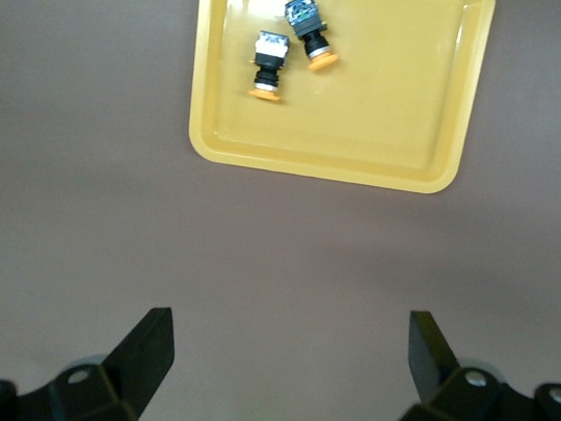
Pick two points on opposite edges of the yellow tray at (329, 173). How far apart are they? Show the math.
True size ≈ 33.7 cm
Edge pixels: (195, 40), (476, 86)
Size in pixels = √((476 - 195)² + (86 - 40)²) = 285 px
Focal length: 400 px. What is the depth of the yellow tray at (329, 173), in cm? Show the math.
Distance = focal length · true size / size in pixels = 400 · 33.7 / 285 = 47.3 cm
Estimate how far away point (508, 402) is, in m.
0.100
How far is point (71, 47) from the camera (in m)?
0.499
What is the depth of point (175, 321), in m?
0.578
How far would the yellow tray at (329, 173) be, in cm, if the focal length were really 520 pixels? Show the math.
Distance = focal length · true size / size in pixels = 520 · 33.7 / 285 = 61.5 cm
